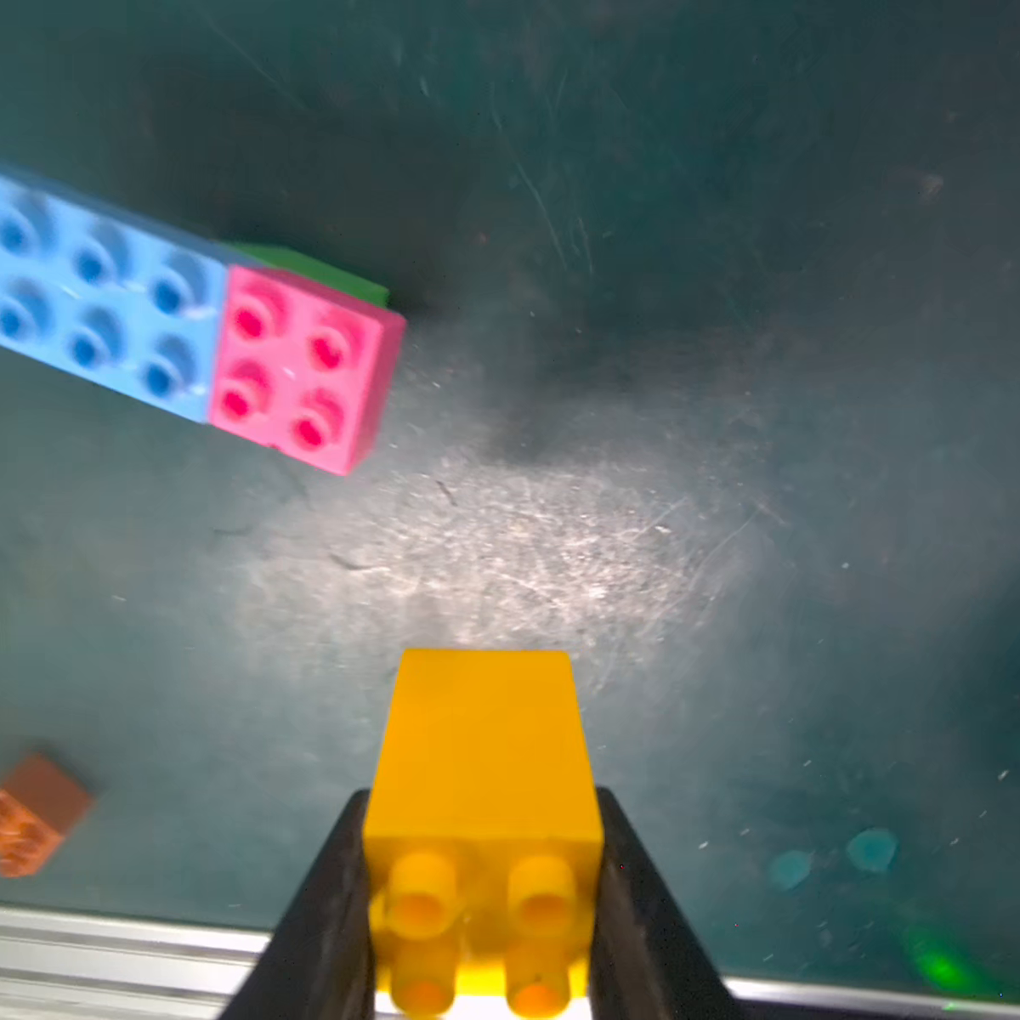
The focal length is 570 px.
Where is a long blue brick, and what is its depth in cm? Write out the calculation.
Pixel: (59, 283)
Edges: (34, 359), (91, 200)
Apparent span = √((91 − 34)² + (359 − 200)²) = 169 px
Actual span ≈ 3.3 cm
Distance = focal length × actual span ÷ apparent span = 570 × 3.3 ÷ 169 = 11.1 cm
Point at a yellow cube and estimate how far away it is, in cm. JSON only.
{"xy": [484, 750], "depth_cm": 8.9}
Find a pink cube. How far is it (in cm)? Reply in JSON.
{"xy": [304, 371], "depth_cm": 11.6}
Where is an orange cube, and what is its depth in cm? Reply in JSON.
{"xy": [26, 813], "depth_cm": 23.1}
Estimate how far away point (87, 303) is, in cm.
11.6
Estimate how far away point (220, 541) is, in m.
0.200
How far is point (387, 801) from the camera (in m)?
0.082
